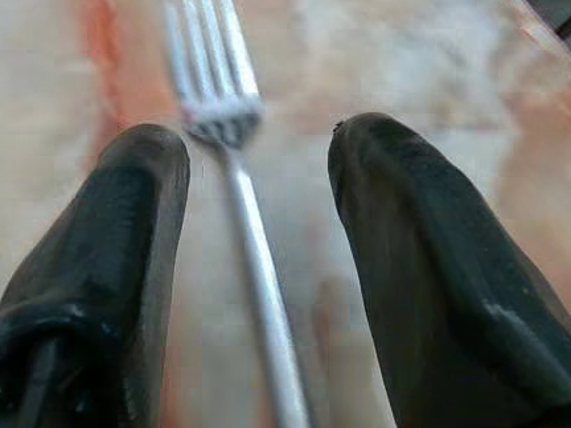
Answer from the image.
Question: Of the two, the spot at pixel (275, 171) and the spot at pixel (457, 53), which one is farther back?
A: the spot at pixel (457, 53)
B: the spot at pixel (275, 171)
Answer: A

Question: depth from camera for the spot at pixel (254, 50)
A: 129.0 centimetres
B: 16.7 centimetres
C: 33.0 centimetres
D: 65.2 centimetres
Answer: B

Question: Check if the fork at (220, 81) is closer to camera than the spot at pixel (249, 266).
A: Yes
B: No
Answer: B

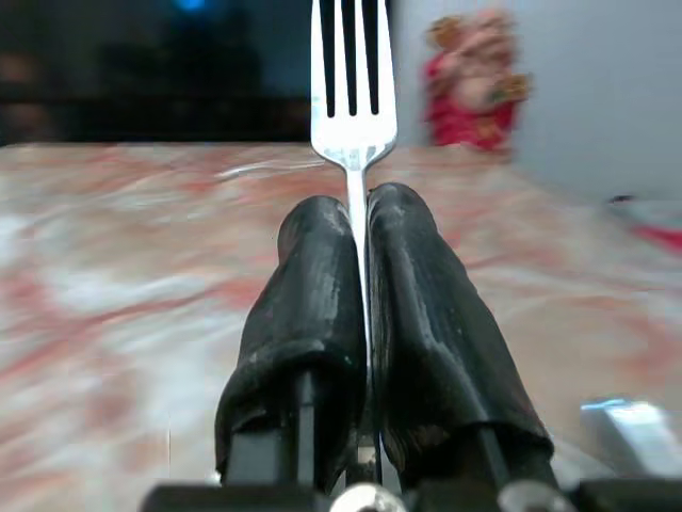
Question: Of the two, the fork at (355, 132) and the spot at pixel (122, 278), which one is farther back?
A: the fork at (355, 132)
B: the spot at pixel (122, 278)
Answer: B

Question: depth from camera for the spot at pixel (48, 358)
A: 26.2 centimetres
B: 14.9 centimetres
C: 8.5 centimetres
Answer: A

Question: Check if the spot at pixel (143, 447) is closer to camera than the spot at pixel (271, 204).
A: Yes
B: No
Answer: A

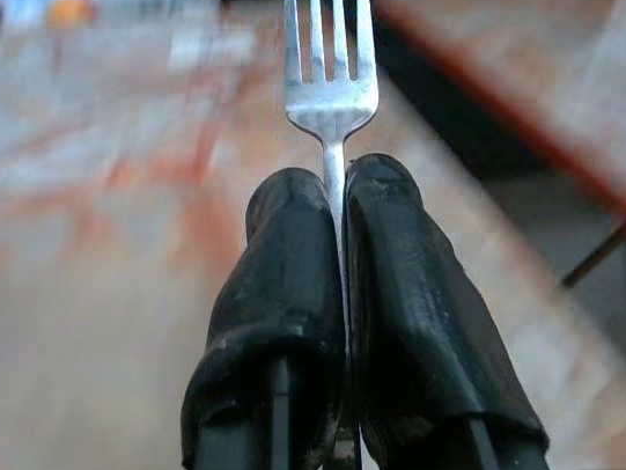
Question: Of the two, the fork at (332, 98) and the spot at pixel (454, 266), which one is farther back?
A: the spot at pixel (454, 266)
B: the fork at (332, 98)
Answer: B

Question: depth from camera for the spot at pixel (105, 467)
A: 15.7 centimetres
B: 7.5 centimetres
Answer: A

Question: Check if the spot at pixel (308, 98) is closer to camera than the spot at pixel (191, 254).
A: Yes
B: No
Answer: A

